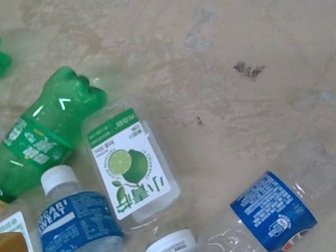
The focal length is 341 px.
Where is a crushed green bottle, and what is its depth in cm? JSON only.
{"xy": [42, 137], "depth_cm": 32.0}
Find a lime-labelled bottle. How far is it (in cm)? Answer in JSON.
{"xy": [129, 167], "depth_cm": 29.9}
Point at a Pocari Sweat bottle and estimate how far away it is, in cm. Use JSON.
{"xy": [80, 236], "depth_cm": 26.4}
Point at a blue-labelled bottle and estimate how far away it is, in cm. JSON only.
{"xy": [267, 223], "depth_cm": 23.8}
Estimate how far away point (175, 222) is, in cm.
28.5
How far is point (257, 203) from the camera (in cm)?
24.6
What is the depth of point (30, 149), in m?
0.317
